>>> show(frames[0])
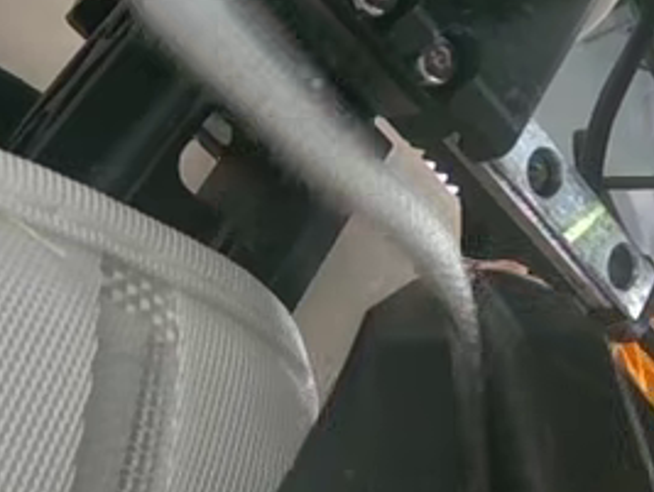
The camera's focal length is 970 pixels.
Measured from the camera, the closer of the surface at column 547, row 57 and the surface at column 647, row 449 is the surface at column 647, row 449.
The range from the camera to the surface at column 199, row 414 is 8.7 centimeters.
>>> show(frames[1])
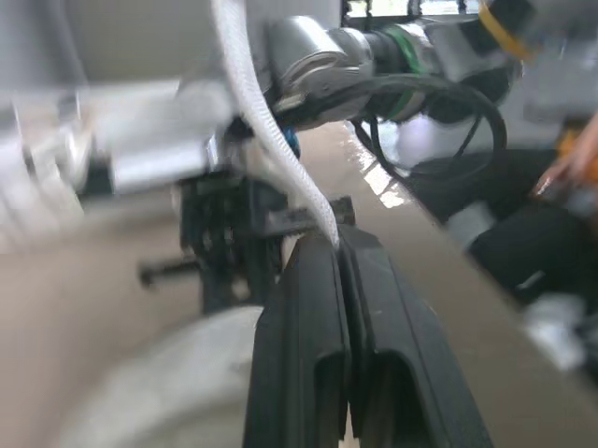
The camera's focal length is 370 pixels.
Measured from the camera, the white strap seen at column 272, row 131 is 7.4 centimeters away.
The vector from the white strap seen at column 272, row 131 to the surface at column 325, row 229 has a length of 2.4 centimeters.
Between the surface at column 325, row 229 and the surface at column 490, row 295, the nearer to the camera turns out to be the surface at column 325, row 229.
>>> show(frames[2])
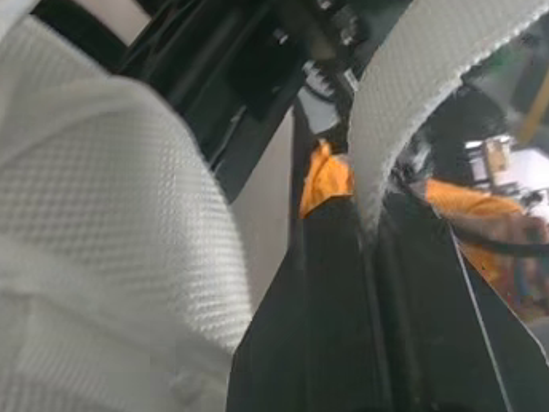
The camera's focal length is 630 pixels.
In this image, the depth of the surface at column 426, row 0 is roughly 7.6 centimeters.
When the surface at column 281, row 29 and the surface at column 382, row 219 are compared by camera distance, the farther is the surface at column 281, row 29.
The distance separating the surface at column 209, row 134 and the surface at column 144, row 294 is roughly 4.3 centimeters.
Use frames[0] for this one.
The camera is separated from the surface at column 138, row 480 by 8.1 centimeters.
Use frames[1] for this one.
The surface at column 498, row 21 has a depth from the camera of 26.3 centimeters.
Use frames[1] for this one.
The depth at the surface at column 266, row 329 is 6.2 centimeters.
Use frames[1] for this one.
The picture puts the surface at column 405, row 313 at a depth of 6.3 centimeters.
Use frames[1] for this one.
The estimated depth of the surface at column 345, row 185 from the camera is 36.9 centimeters.
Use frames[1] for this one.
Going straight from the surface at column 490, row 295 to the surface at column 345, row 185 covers 17.3 centimeters.
